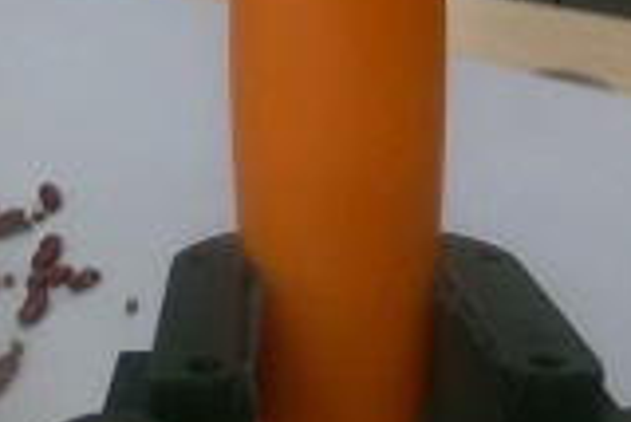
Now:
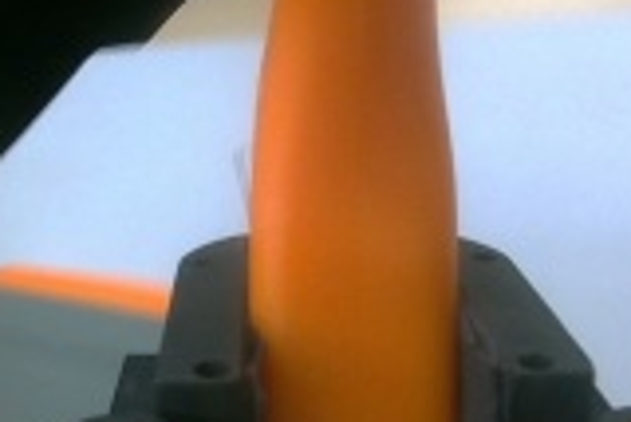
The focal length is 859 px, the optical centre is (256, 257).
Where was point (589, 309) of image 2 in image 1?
[9, 141]
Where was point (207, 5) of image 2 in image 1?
out of view
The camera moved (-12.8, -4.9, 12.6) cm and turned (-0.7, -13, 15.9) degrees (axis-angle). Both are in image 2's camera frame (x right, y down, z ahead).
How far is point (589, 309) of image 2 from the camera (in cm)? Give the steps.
Match in image 1: (9, 141)
Lens distortion: small
Without the rotation = (9, 141) rotated by (0.7, 13, -15.9) degrees = (185, 178)
Disparity in x = 185 - 589 = -404 px
Pixels from centre = 185 - 256 = -71 px
Depth = (focal length * move right - pixels from centre * move ahead) / disparity = (859 * (-12.8) - (-71) * 12.6) / (-404) = (-10995.2 - (-894.6)) / (-404) = -10100.6 / (-404) = 25.0 cm
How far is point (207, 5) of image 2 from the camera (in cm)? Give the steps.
Match in image 1: out of view, so can't triangulate
Estimated depth ≈ 57.0 cm
